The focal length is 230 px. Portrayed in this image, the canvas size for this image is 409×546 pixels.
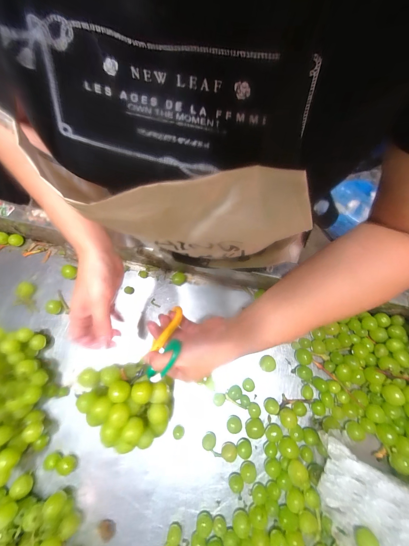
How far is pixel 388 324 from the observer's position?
37.8 cm

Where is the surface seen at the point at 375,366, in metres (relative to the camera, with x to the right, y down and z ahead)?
(0.274, 0.150, 0.363)

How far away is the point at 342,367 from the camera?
1.212 ft

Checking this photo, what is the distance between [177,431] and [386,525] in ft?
0.921

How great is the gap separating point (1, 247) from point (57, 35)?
49.3 centimetres

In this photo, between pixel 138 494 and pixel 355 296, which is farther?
pixel 138 494

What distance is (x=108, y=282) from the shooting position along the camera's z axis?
269mm

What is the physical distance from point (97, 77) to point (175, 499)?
1.643 feet

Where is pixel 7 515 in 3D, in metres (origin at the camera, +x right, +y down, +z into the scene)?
(-0.275, 0.338, 0.316)

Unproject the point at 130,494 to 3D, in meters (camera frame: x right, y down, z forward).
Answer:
(-0.114, 0.340, 0.349)

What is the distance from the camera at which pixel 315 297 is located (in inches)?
8.82

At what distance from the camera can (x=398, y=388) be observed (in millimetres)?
338

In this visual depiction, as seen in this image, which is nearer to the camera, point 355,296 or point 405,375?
point 355,296

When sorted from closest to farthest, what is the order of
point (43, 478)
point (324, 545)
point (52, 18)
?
point (52, 18), point (324, 545), point (43, 478)

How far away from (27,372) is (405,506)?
21.16 inches

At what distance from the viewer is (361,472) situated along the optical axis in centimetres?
27.3

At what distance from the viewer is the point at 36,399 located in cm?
36.0

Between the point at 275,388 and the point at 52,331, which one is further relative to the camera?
the point at 52,331

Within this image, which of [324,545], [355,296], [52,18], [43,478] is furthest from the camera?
[43,478]

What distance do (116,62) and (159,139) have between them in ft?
0.147

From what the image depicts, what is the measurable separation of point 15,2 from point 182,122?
0.326 feet

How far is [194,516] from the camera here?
33.3 cm

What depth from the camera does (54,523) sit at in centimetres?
32.4
